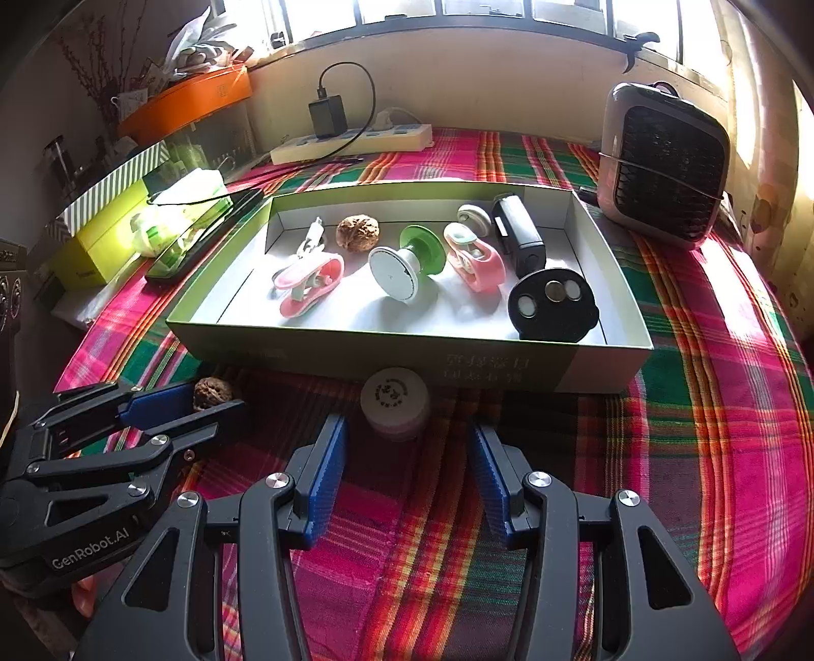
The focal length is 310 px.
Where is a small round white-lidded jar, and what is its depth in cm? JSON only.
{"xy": [395, 404], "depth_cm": 11.9}
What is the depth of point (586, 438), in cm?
11.7
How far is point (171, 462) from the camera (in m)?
0.08
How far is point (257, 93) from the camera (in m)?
0.42
